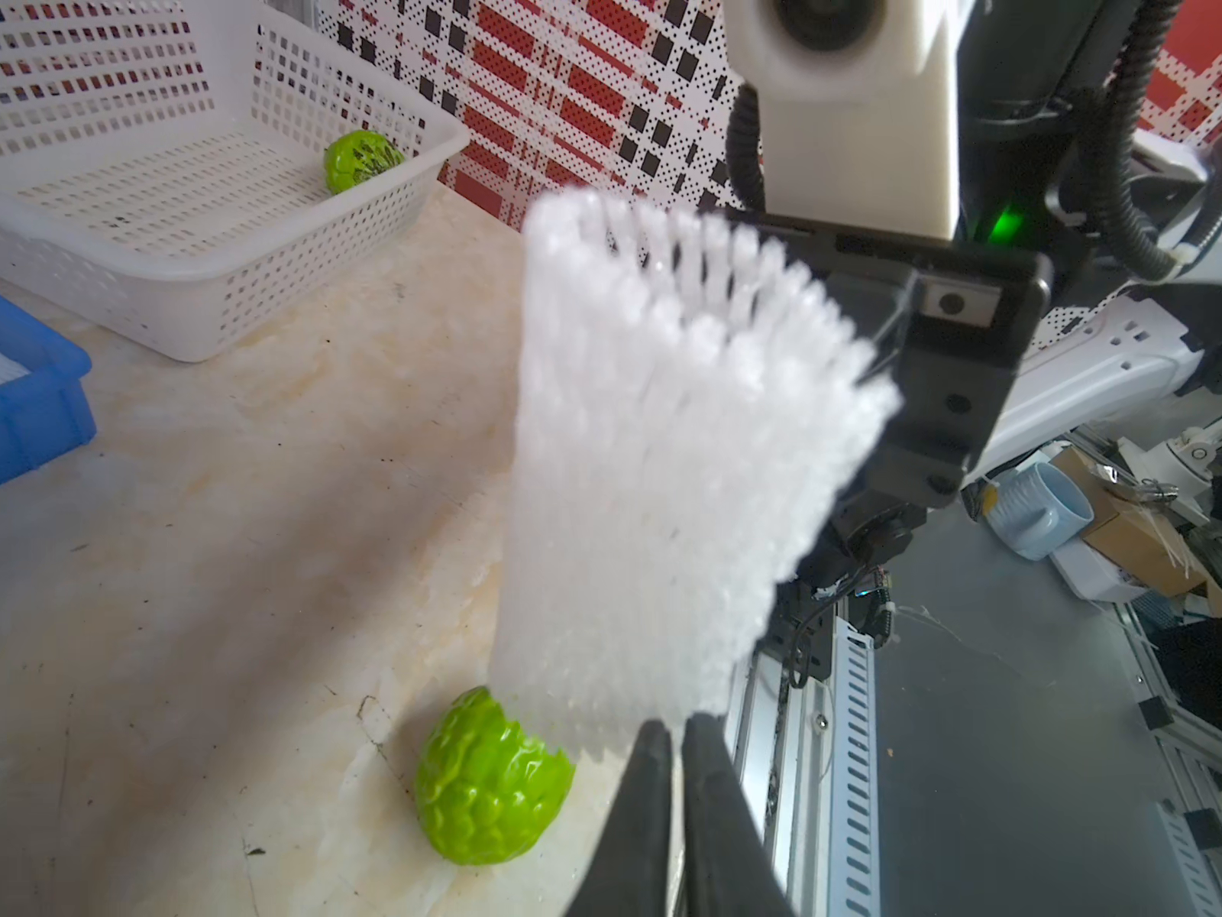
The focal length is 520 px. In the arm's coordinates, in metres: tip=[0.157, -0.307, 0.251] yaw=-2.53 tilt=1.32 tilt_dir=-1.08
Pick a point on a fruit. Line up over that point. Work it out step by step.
Fruit: pixel (491, 788)
Going straight down, the gripper lands at: (675, 744)
Offset right in the picture ≈ -0.012 m
Offset up in the picture ≈ 0.037 m, ignoring height (the point only appears below the landing spot because of the viewpoint)
Picture right, in the arm's axes = (cos(yaw), sin(yaw)) = (cos(-2.53), sin(-2.53)) = (-0.819, -0.574)
Picture up, in the arm's axes = (-sin(yaw), cos(yaw)) = (0.574, -0.819)
Move = offset right × picture right + offset up × picture up = -0.012 × (-0.819, -0.574) + 0.037 × (0.574, -0.819) = (0.031, -0.023) m
Target = tip + move = (0.157, -0.307) + (0.031, -0.023) = (0.188, -0.330) m
Length of the move = √(0.031² + (-0.023)²) = 0.039 m
Lined up before the move (within 0.02 m)? 0.039 ≥ 0.02, so no
